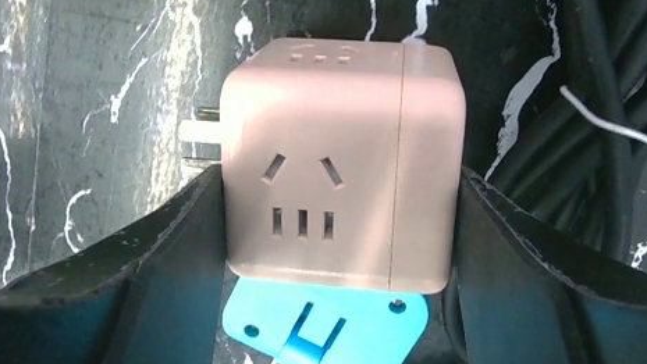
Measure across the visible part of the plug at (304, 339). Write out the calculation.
Physical span ≈ 6.6 cm
Edge pixels: (225, 332), (409, 349)
Span in the image = √((409 - 225)² + (349 - 332)²) = 185 px
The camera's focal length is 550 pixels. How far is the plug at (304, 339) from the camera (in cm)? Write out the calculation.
Distance = focal length × physical span / span in the image = 550 × 6.6 / 185 = 19.6 cm
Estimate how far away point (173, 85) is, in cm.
18.7
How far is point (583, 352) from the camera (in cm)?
6.5
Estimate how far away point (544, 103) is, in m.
0.175
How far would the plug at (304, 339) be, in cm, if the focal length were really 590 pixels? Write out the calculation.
Distance = focal length × physical span / span in the image = 590 × 6.6 / 185 = 21.0 cm
